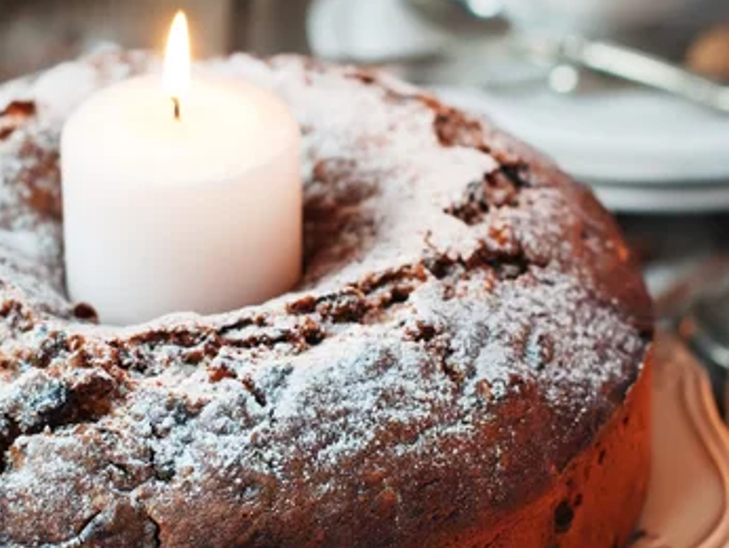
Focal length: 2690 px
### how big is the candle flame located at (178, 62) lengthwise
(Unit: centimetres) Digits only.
2.6

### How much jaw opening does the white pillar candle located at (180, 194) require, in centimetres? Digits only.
6.2

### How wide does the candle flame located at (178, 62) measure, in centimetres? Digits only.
0.7

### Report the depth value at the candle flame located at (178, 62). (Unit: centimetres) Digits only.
67.5

